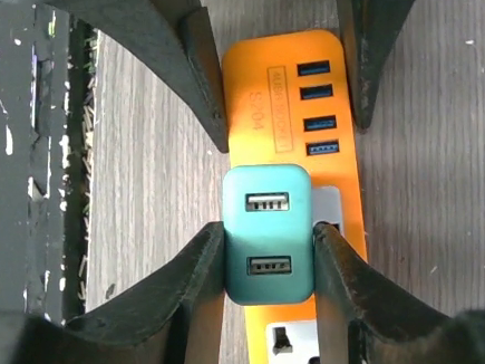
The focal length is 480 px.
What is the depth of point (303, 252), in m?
0.134
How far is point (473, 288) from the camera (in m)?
0.204
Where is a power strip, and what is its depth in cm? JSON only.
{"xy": [282, 69], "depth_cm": 18.7}
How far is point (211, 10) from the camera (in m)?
0.225
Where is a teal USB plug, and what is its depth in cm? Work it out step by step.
Position in the image: (265, 190)
Edges: (265, 165), (271, 304)
Apparent span = √((271 − 265)² + (304 − 165)²) = 139 px
True span ≈ 3.9 cm
Depth = focal length × true span / apparent span = 480 × 3.9 / 139 = 13.5 cm
